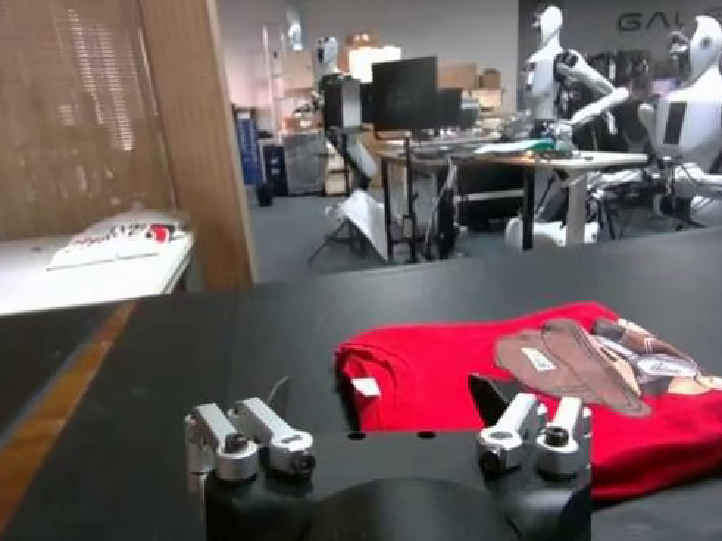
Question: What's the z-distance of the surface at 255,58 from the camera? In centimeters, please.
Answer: 646.1 cm.

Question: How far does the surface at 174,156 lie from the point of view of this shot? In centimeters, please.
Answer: 134.6 cm.

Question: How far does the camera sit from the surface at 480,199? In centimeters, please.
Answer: 412.5 cm.

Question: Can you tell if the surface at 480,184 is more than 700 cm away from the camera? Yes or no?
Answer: No.

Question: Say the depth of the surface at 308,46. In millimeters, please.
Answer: 6418 mm.

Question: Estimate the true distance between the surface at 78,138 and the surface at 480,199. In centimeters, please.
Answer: 335.1 cm.

